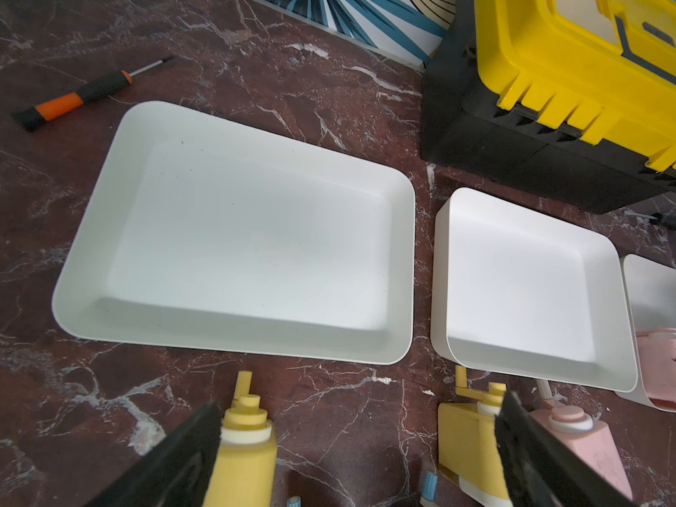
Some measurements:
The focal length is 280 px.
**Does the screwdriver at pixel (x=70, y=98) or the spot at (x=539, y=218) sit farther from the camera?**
spot at (x=539, y=218)

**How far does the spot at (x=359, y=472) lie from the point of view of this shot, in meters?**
0.257

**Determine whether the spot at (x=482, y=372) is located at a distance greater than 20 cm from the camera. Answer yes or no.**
Yes.

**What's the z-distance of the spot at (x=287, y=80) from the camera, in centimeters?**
34.7

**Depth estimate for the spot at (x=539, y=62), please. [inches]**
8.7

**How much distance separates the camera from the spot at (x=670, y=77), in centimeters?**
23.7

